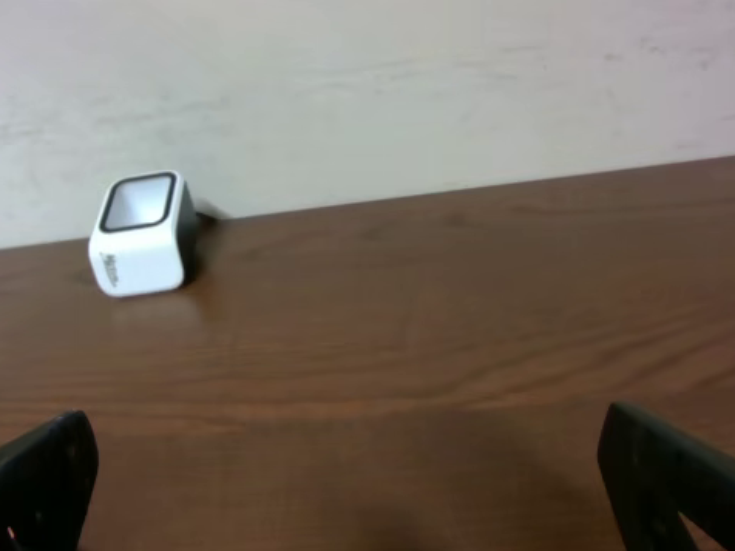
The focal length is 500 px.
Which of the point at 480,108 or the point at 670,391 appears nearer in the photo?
the point at 670,391

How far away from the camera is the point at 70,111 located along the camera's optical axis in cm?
53.1

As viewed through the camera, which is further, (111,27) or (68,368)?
(111,27)

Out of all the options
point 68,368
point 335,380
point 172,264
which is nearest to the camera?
point 335,380

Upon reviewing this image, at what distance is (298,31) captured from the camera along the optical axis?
0.494 metres

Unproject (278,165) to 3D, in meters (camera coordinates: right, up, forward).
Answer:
(-0.102, 0.125, 0.565)

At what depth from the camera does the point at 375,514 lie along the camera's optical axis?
25.3 cm

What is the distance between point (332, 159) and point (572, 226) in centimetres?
25.9

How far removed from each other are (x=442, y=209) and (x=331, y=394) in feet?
0.924

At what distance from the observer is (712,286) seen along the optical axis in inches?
14.80

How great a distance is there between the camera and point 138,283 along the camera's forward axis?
459 millimetres

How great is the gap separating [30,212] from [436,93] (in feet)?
1.655

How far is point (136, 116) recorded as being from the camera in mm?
535

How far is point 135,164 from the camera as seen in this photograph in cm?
56.2

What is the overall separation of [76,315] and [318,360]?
25.6 cm

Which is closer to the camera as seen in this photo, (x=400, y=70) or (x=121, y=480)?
(x=121, y=480)

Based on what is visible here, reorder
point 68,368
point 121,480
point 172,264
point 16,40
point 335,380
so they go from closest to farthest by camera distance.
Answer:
point 121,480 → point 335,380 → point 68,368 → point 172,264 → point 16,40

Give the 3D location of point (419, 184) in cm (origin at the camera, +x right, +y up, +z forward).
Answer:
(5.8, 10.4, 57.8)

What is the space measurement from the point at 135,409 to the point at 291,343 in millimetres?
118

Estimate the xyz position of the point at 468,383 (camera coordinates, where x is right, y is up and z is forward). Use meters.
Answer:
(0.064, -0.069, 0.323)

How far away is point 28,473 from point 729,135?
679 mm

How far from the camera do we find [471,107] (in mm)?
534

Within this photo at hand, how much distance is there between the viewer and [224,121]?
1.767 ft
